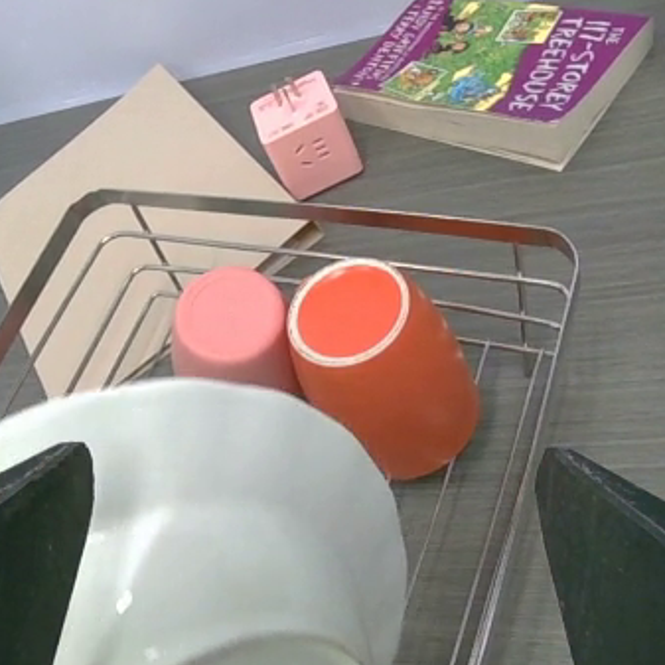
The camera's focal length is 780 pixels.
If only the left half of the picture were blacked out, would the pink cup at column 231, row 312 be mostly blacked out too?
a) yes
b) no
a
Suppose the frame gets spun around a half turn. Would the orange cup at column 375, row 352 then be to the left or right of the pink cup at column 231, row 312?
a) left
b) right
a
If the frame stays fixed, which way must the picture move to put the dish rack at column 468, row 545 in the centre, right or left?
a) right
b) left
b
